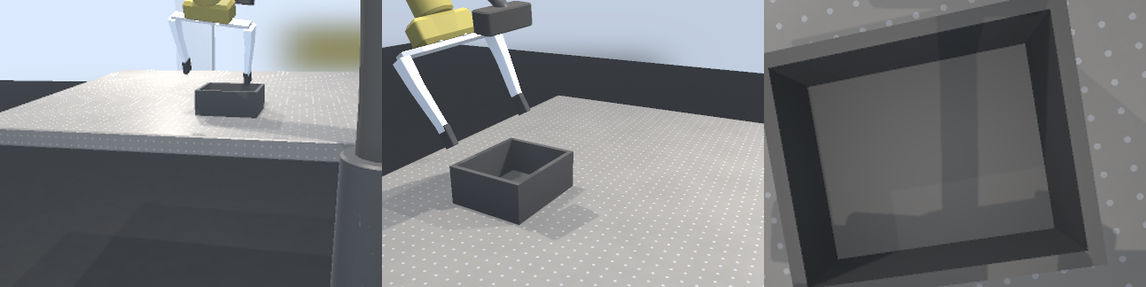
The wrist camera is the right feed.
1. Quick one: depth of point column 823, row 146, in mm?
180 mm
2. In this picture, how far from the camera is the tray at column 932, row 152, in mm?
182 mm
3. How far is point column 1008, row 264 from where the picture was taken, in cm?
14.0 cm
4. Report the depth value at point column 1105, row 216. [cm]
18.6 cm
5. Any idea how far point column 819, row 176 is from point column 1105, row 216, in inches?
5.0 in
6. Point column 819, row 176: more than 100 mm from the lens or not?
yes
